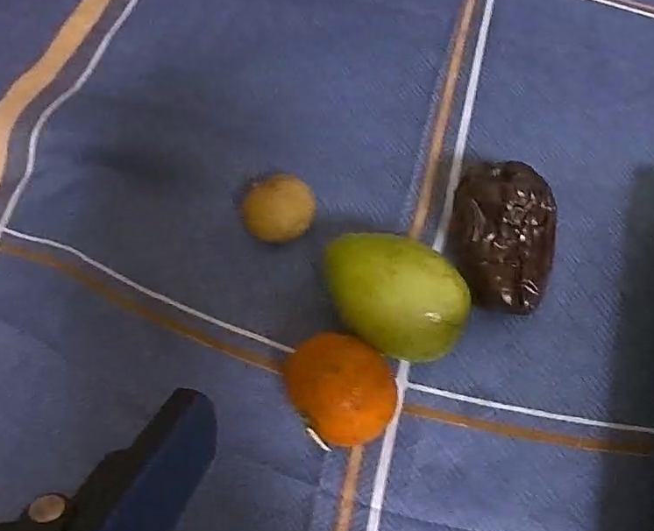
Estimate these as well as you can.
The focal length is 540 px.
(1) Please report the distance between the lens and pixel (574, 372). (in centimeters)
Solution: 17.2
(2) Please report the distance between the lens and pixel (201, 224). (in centimeters)
Solution: 21.3
(3) Please report the distance between the lens and pixel (400, 91). (in centimeters)
Solution: 22.6
(4) Please report the distance between the lens and pixel (622, 441). (in centimeters)
Solution: 16.0
(5) Please report the distance between the lens and pixel (24, 392). (in centimeters)
Solution: 19.5
